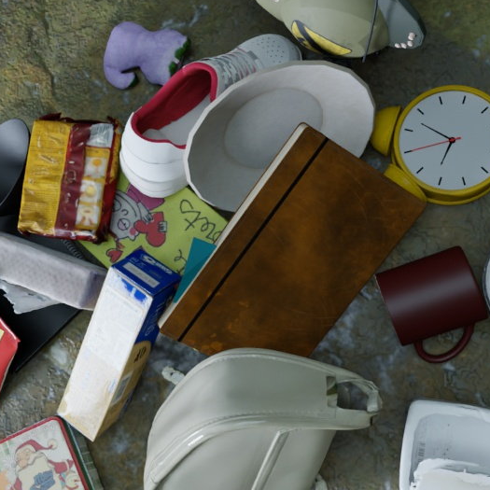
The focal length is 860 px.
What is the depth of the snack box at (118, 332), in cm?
85.7
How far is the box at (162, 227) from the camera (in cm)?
89.6
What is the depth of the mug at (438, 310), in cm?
81.3
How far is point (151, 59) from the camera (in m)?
0.942
